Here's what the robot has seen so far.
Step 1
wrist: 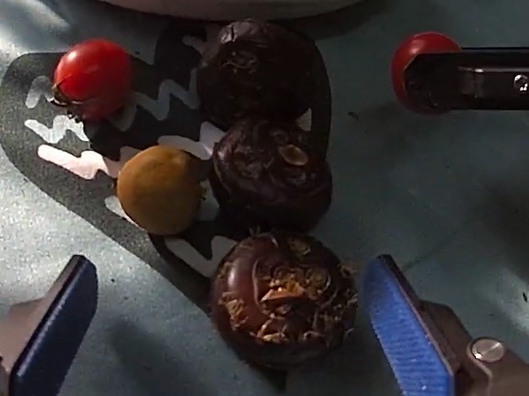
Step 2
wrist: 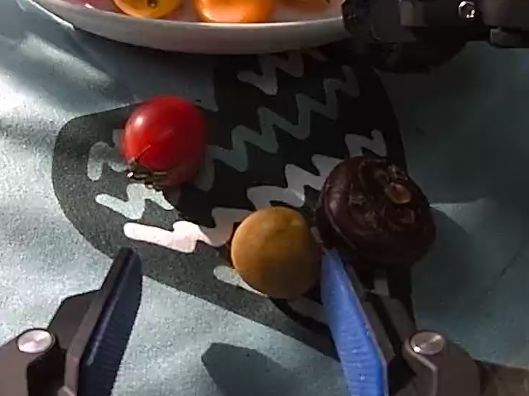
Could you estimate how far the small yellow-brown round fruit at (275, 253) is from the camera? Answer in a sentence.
The camera is 5.0 inches from the small yellow-brown round fruit at (275, 253).

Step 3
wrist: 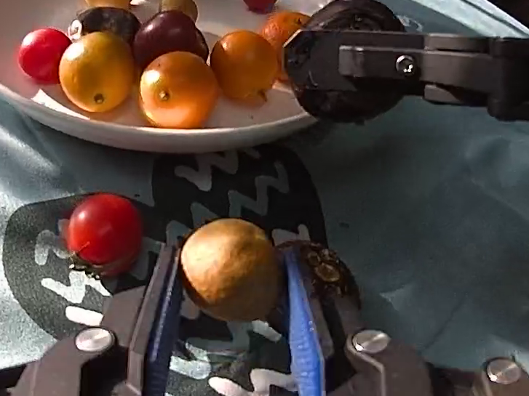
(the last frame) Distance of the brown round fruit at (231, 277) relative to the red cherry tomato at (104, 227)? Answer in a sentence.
I'd say 2.6 inches.

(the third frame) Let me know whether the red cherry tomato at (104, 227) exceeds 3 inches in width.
no

